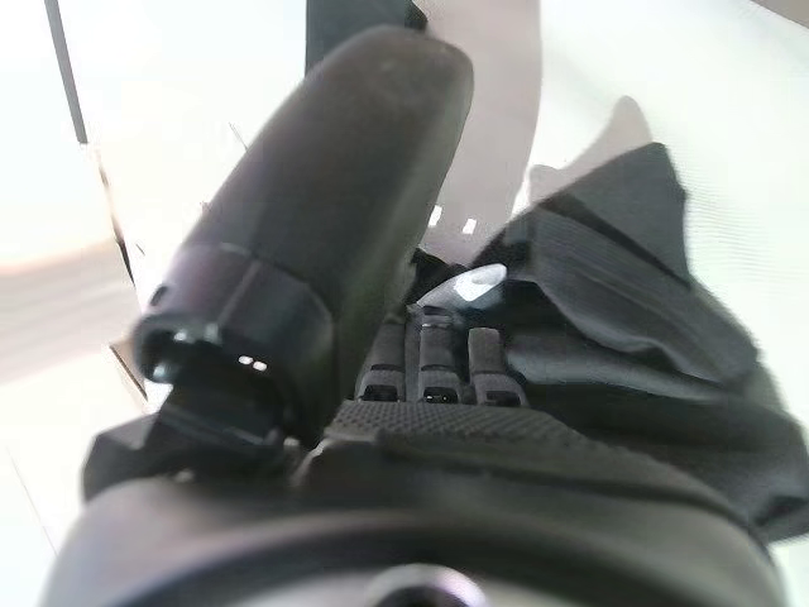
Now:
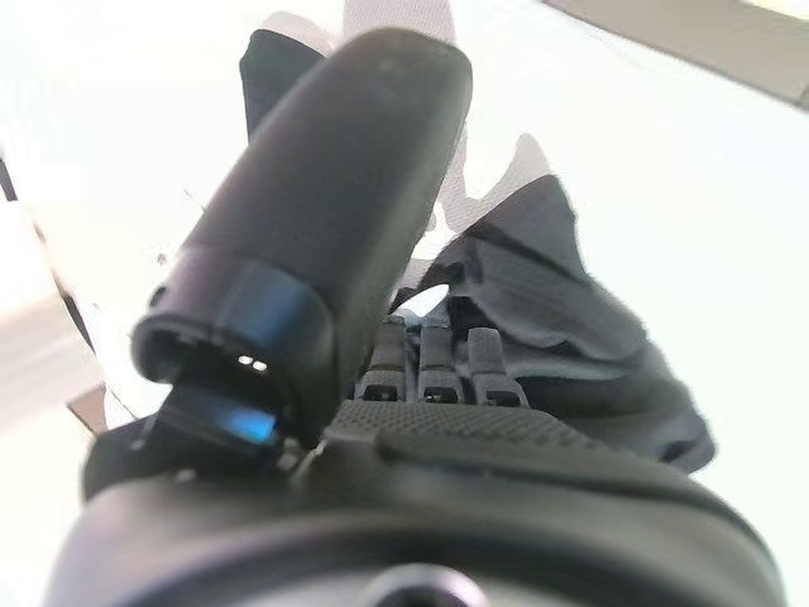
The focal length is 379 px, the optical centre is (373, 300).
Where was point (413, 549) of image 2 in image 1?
on the gripper
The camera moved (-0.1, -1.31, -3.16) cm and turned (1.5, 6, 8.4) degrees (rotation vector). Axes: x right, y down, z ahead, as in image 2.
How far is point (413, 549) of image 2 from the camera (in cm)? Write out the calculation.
Same point in image 1: it moves with the camera, so can't triangulate
Estimated depth ≈ 4.3 cm
